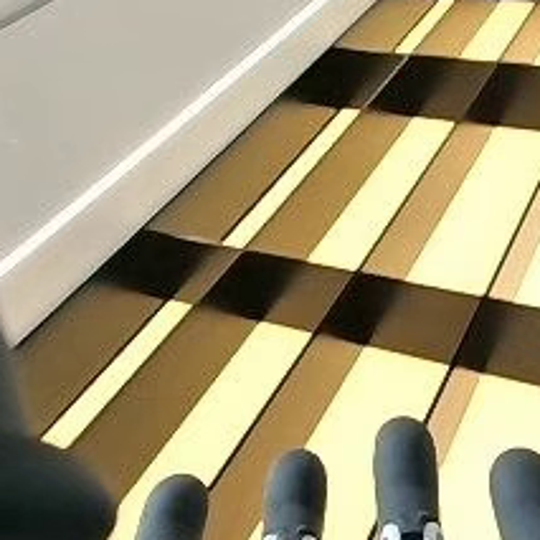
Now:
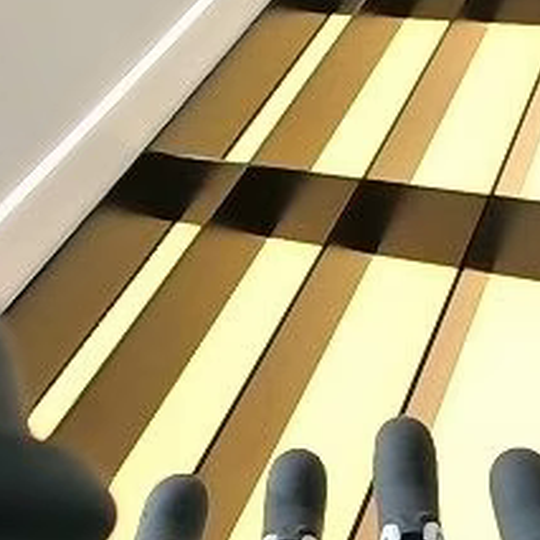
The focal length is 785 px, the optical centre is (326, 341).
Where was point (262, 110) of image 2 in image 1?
[262, 198]
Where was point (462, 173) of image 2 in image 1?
[457, 273]
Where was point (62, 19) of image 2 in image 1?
[70, 95]
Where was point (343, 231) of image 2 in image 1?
[334, 321]
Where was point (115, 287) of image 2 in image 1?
[97, 362]
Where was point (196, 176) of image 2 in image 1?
[191, 257]
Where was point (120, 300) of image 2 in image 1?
[100, 375]
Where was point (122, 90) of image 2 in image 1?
[125, 166]
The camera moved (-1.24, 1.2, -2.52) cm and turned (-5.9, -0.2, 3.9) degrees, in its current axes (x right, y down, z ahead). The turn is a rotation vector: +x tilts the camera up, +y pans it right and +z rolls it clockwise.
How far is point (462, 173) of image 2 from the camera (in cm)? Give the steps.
In image 1: (457, 273)
Lens distortion: small
Corrected for the turn = (457, 273) rotated by (5.9, 0.2, -3.9) degrees = (454, 181)
Disparity in x = 454 − 462 = -8 px, too small to triangulate
Depth by eye ≈ 96.4 cm
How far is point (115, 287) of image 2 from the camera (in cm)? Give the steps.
In image 1: (97, 362)
Lens distortion: small
Corrected for the turn = (97, 362) rotated by (5.9, 0.2, -3.9) degrees = (99, 297)
Disparity in x = 99 − 115 = -16 px
Pixels from centre = 99 − 326 = -227 px
Depth = (focal length × move right − pixels from centre × move ahead) / disparity = (785 × (-1.24) − (-227) × (-2.52)) / (-16) = (-973.4 − 572.04) / (-16) = -1545.44 / (-16) = 96.6 cm
